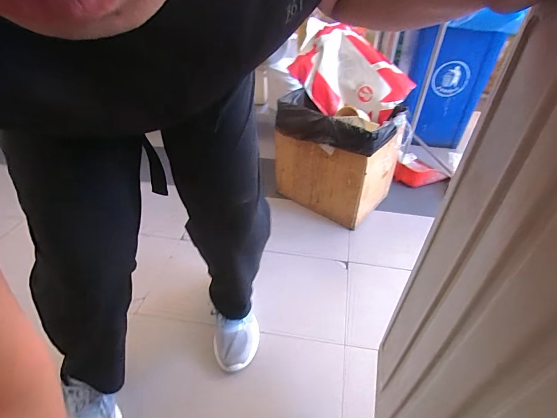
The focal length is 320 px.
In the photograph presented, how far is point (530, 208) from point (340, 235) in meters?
1.000

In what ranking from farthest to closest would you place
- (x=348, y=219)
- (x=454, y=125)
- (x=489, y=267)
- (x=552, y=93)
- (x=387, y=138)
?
(x=454, y=125) > (x=348, y=219) > (x=387, y=138) > (x=489, y=267) > (x=552, y=93)

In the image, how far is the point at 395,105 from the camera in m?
1.138

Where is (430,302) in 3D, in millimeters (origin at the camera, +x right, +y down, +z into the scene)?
(193, 119, 395)

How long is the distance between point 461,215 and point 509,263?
12.8 cm

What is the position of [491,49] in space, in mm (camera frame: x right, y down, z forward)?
(915, -685, 1315)

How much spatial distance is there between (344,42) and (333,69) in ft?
0.333

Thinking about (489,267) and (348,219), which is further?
(348,219)

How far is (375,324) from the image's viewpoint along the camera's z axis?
3.682 ft

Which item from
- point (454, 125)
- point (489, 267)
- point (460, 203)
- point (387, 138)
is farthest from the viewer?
point (454, 125)

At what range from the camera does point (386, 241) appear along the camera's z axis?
1281 millimetres

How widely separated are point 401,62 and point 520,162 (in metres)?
1.714

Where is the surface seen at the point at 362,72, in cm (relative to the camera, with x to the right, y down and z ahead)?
(30.9, -49.8, 115.6)

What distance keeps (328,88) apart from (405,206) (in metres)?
0.670

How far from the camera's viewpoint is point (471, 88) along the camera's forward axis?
144.2 centimetres

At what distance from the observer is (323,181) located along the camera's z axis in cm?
120.2

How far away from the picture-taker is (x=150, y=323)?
1.024 metres

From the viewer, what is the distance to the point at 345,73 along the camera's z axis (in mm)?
1205

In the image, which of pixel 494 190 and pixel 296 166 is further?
pixel 296 166

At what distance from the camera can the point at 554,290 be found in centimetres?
16.6

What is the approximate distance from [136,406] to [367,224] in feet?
3.284

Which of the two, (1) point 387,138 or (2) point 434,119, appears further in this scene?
(2) point 434,119

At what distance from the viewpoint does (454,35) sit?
4.587 feet
